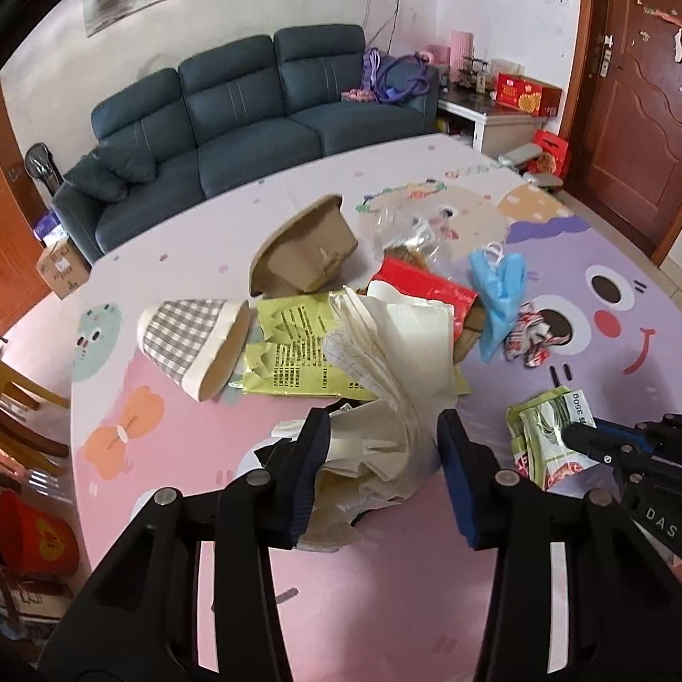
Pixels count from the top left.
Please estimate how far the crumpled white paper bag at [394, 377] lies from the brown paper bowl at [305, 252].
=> roughly 14.0 cm
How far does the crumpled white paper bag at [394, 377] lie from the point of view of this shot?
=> roughly 12.6 cm
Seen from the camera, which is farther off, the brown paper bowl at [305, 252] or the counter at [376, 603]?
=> the brown paper bowl
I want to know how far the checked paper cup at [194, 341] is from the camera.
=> roughly 22.1 cm
